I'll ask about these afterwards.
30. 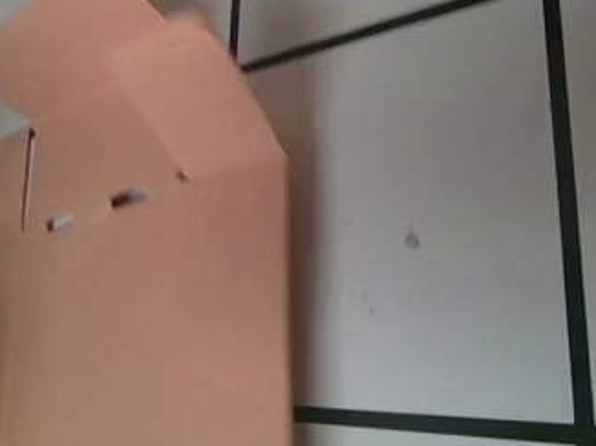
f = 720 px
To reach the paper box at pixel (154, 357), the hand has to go left.
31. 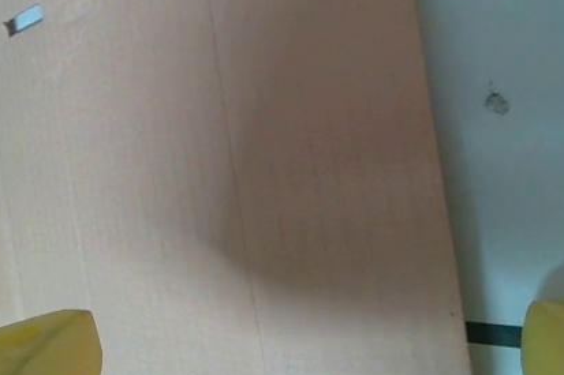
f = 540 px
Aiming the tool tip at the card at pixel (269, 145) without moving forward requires one centimetre left and two centimetres up.
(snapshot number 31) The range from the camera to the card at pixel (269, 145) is twelve centimetres.
